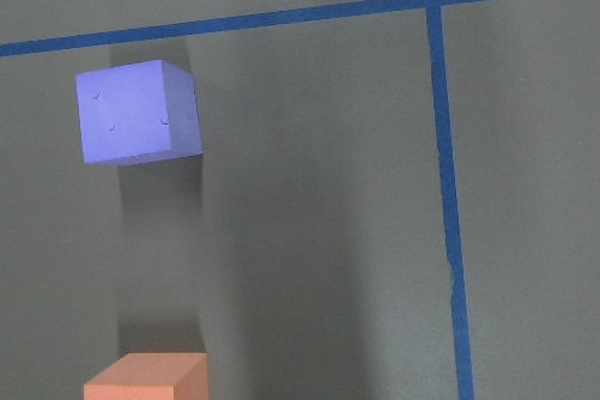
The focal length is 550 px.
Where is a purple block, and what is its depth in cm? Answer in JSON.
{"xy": [137, 105], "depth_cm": 35.7}
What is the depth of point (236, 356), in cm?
39.7
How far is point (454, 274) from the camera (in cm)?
37.5
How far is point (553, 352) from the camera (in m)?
0.362
